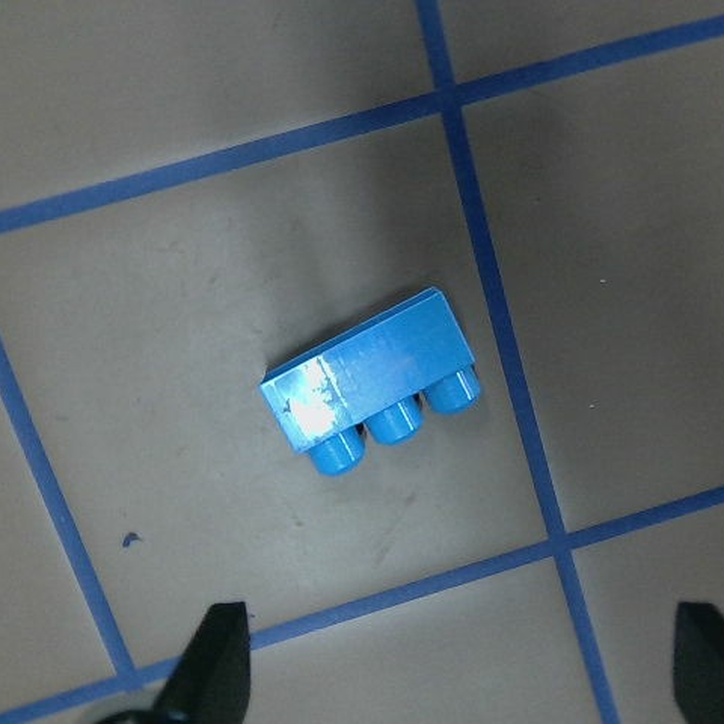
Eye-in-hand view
Query: From the wrist camera view, is the blue block @ (365, 376) on the gripper's left side?
Result: Yes
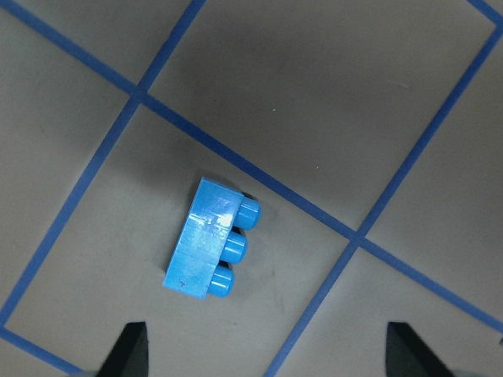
Query: From the wrist camera view, is the blue block @ (209, 241) on the gripper's left side?
Result: Yes
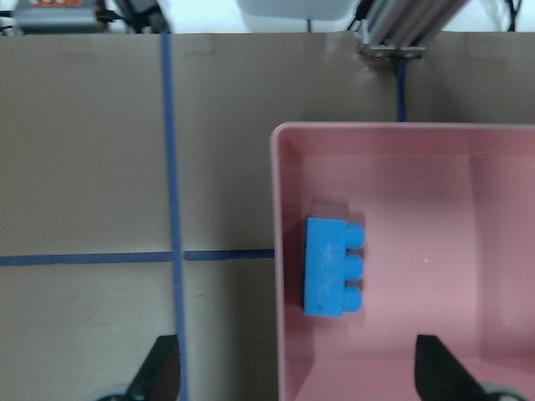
Query: From the wrist camera view, is the blue block @ (329, 266) on the gripper's left side?
Result: No
